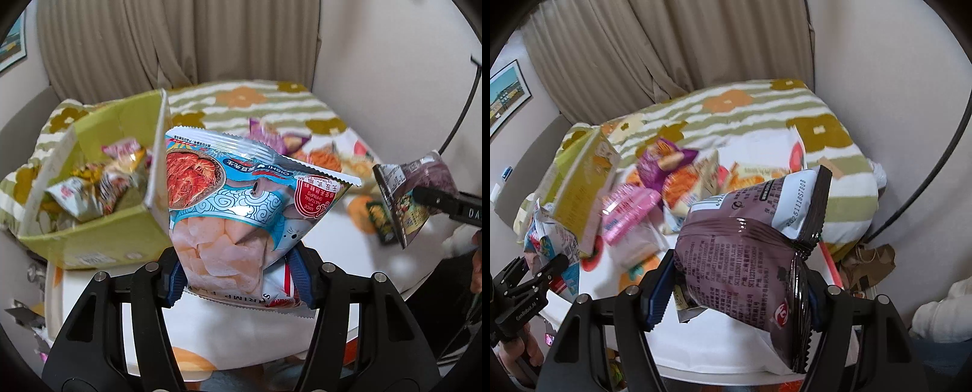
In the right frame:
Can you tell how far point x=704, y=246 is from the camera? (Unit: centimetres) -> 9.0 centimetres.
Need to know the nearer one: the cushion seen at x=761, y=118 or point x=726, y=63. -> The cushion seen at x=761, y=118.
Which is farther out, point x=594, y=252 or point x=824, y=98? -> Point x=824, y=98.
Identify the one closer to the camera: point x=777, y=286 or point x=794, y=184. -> Point x=777, y=286.
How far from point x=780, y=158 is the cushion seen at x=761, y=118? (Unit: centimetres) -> 51.4 centimetres.
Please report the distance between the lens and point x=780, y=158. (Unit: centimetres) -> 32.9 centimetres.
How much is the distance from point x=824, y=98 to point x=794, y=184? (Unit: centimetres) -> 123.9 centimetres.
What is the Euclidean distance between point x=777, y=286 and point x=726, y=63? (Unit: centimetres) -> 138.6 centimetres.
